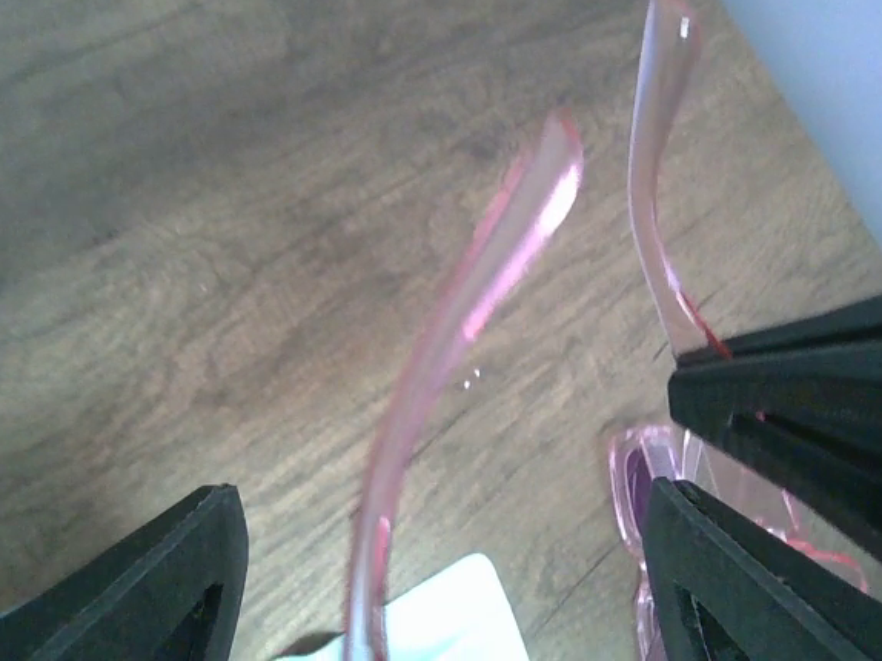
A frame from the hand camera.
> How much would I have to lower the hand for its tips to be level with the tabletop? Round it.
18 centimeters
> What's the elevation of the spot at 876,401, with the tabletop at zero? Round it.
20 centimeters
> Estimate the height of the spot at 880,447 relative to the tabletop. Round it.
18 centimeters
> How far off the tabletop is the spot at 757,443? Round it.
17 centimeters
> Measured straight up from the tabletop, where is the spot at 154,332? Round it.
0 centimeters
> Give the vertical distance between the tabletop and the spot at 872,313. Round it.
19 centimeters
